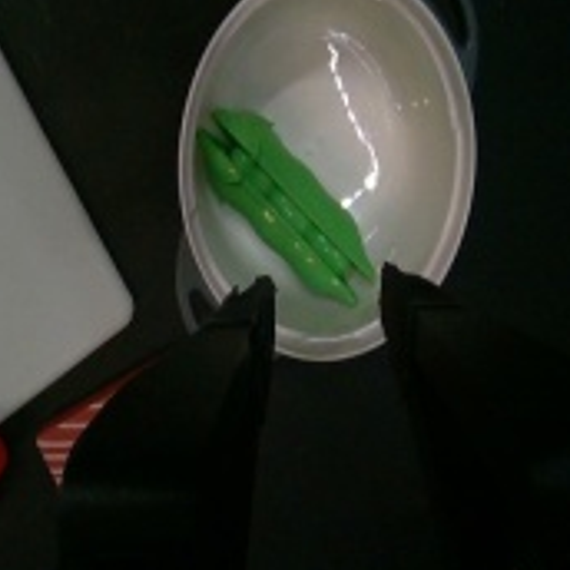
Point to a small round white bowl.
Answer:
(425, 28)

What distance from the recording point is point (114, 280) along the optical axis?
24.5 cm

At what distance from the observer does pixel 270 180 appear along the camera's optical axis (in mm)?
221

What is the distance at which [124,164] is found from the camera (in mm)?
236

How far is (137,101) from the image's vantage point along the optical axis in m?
0.231

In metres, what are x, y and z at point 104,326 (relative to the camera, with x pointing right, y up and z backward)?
(-0.084, -0.014, -0.248)

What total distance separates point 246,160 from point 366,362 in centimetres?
10.5

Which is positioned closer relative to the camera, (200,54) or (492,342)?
(492,342)

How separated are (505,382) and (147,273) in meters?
0.192

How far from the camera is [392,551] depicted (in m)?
0.297

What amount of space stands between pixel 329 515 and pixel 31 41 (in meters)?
0.227

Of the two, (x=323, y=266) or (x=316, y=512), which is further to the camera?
(x=316, y=512)

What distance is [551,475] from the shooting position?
2.78 inches

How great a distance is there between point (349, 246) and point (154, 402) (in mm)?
151

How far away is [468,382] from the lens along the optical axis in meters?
0.088

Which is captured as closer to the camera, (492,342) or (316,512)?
(492,342)

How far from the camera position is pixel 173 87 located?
0.231 m

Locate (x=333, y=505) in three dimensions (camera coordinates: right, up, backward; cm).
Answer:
(2.6, -8.8, -28.6)
